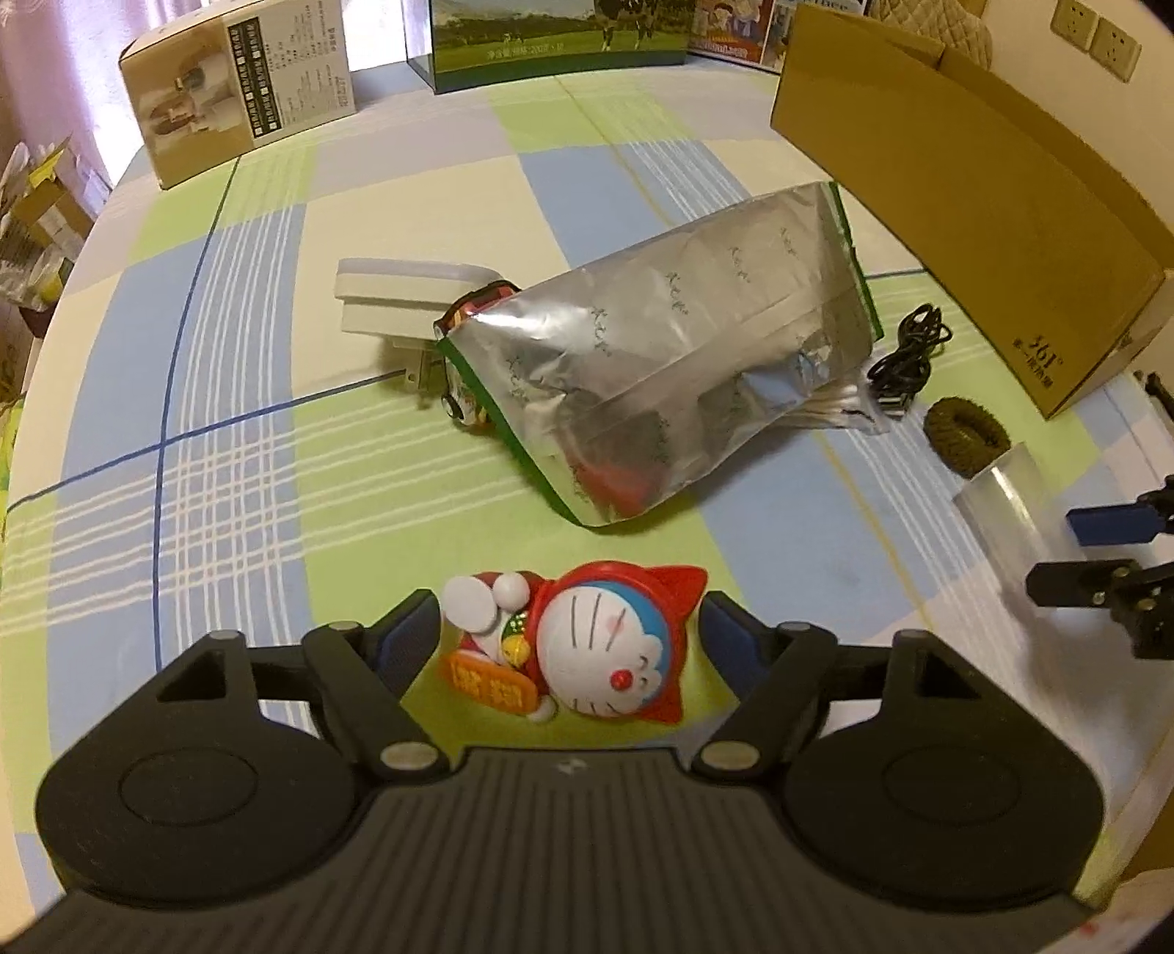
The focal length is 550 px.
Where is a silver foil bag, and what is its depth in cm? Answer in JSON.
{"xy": [661, 368], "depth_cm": 16.9}
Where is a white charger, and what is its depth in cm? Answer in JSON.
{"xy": [397, 294], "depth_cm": 18.0}
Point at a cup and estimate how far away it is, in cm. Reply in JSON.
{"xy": [1006, 500], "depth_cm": 18.5}
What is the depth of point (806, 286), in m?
0.19
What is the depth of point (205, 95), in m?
0.28
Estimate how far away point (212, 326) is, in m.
0.24
